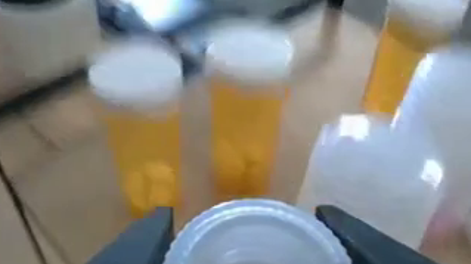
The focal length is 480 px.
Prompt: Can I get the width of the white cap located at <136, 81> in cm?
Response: 2.5

